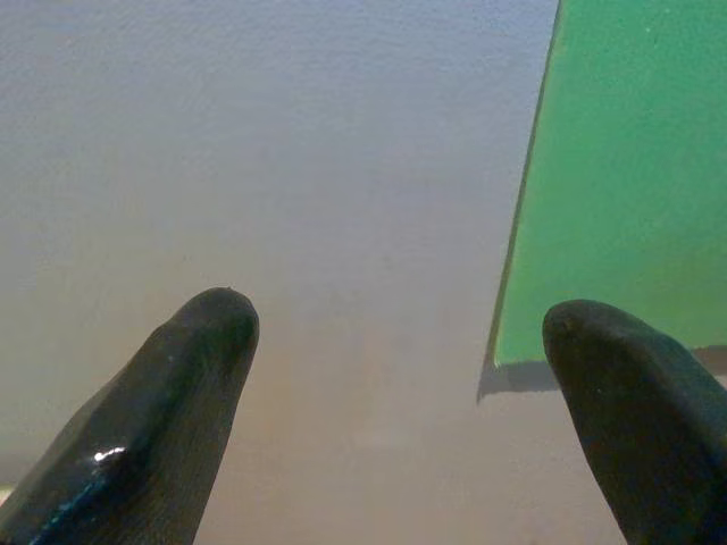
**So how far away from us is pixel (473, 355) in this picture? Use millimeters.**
Approximately 325 mm

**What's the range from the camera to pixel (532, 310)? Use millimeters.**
Approximately 298 mm

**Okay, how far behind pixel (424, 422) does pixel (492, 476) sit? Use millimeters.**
Approximately 60 mm

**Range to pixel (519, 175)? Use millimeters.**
Approximately 247 mm

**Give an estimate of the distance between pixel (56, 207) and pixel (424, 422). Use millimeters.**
Approximately 285 mm

